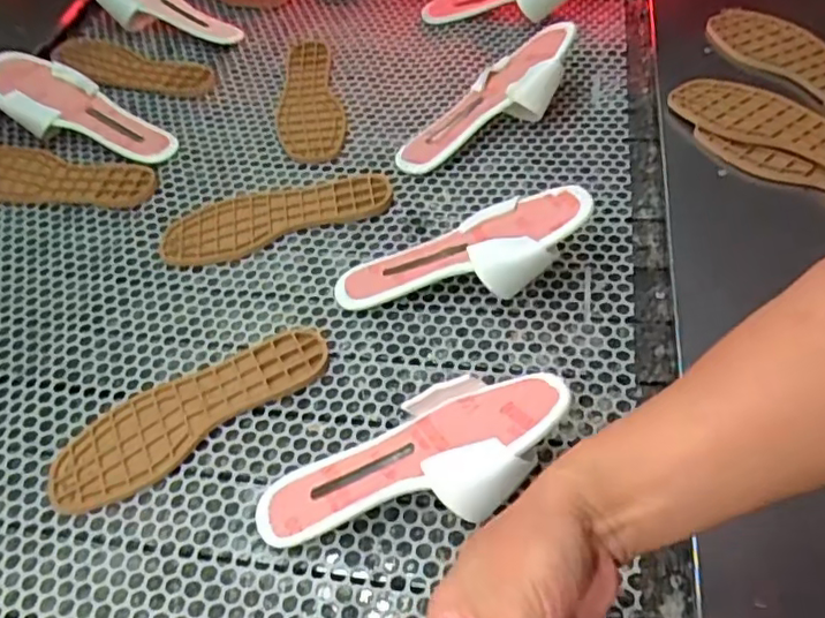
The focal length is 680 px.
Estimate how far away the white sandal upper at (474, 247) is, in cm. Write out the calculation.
Endpoints: (341, 307), (591, 195)
Real size ≈ 26.6 cm
Size in pixels = √((591 − 341)² + (307 − 195)²) = 274 px
Depth = focal length × real size / size in pixels = 680 × 26.6 / 274 = 66.0 cm
